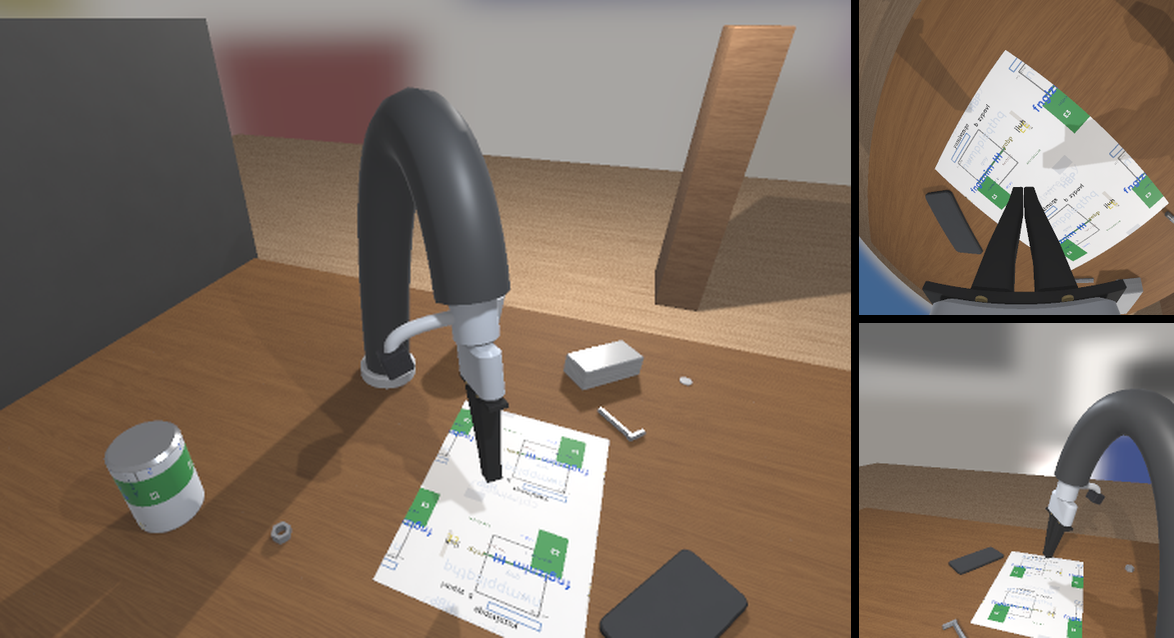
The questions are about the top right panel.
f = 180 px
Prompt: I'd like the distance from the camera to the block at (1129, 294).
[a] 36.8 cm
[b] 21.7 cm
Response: b

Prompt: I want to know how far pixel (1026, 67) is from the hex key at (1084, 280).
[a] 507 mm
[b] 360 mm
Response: b

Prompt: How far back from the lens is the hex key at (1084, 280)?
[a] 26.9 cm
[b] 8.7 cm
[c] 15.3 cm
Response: a

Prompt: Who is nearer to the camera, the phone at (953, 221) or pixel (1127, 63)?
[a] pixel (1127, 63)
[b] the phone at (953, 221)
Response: a

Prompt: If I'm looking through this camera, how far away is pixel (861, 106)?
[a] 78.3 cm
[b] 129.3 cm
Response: b

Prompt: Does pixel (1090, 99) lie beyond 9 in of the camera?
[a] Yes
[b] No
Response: b

